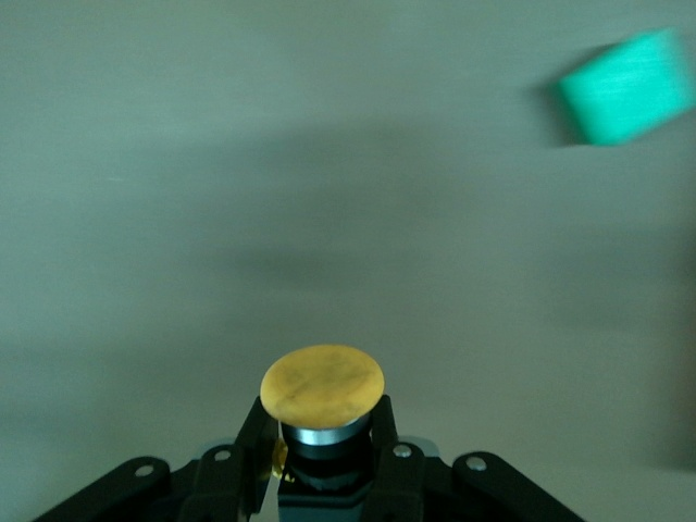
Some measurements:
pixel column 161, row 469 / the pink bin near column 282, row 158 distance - Not visible.
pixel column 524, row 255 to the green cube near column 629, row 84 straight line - 0.136 m.
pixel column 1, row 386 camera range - 0.516 m.
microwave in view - No.
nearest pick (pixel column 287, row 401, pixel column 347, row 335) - Pixel column 287, row 401.
